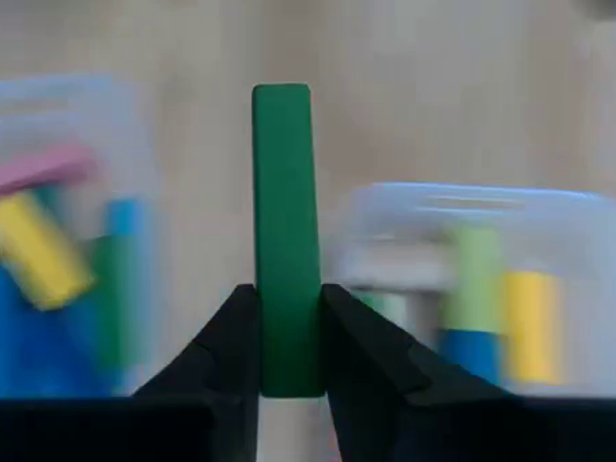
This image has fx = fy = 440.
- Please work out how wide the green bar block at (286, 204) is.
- ~14 mm.
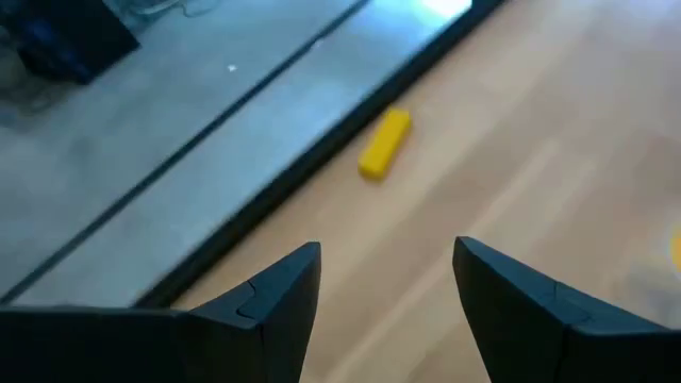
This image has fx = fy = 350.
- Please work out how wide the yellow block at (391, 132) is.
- ~29 mm.
